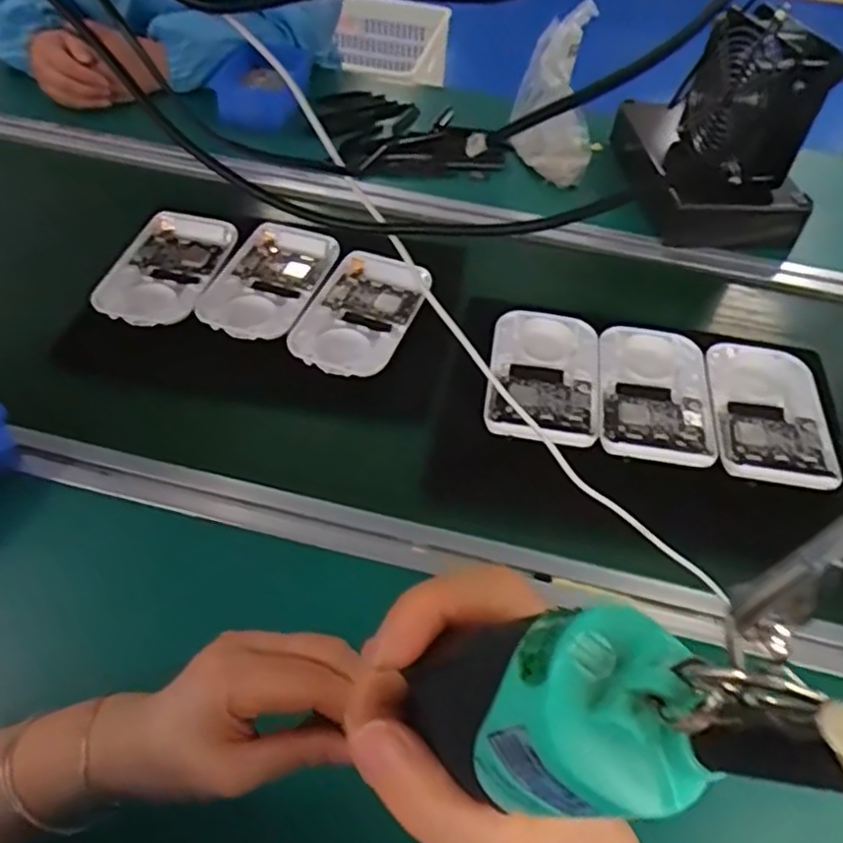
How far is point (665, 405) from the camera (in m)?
0.62
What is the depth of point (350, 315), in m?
0.66
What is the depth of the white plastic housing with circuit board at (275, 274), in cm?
70.0
